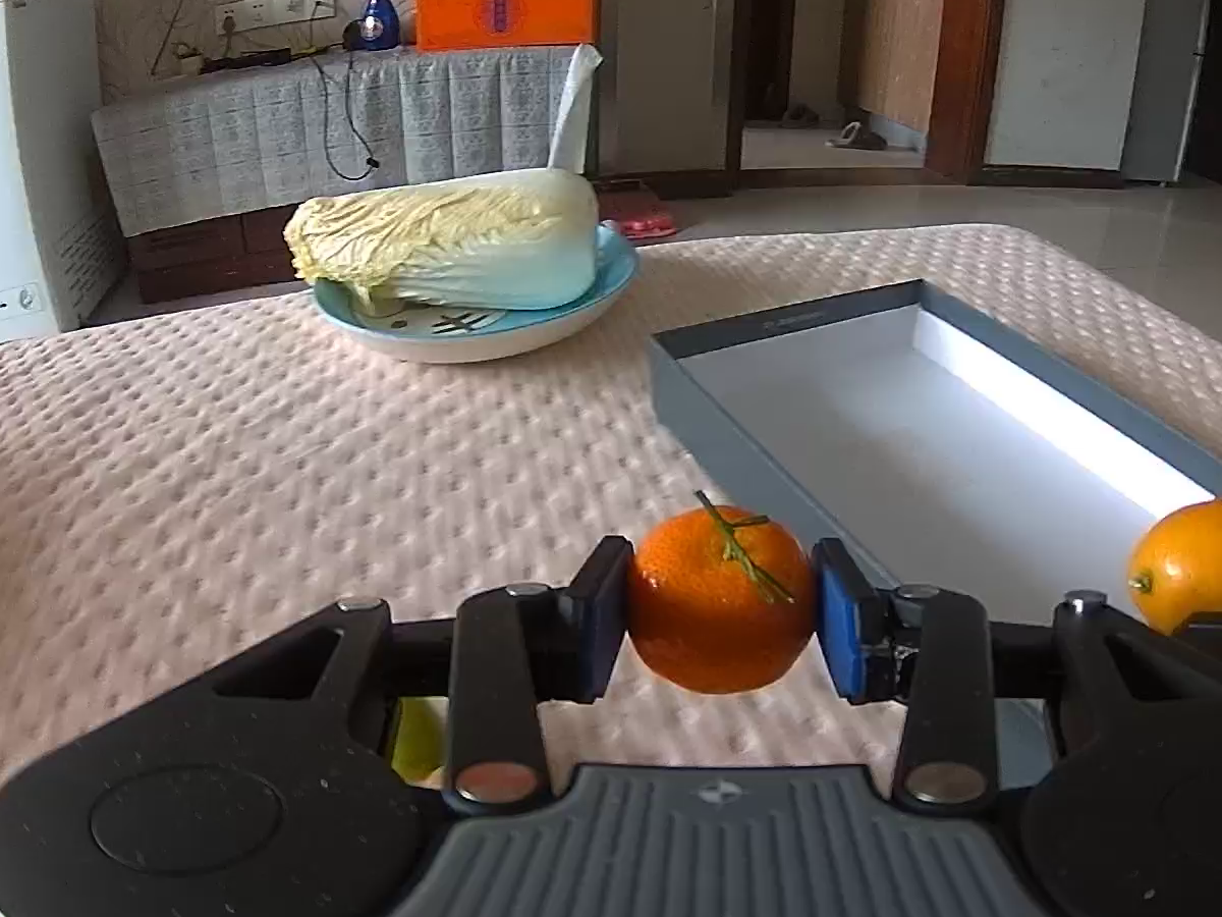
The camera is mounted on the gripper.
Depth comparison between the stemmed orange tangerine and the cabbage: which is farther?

The cabbage, I'd say.

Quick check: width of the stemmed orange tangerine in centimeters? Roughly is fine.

I'd estimate 3 cm.

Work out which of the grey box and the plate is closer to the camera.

Looks like the grey box.

